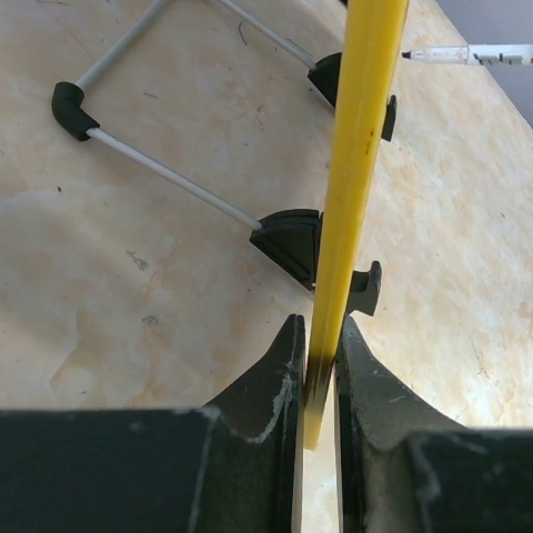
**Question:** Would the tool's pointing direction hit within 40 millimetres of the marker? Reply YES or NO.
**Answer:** NO

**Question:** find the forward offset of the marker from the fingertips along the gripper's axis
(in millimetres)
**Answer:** 159

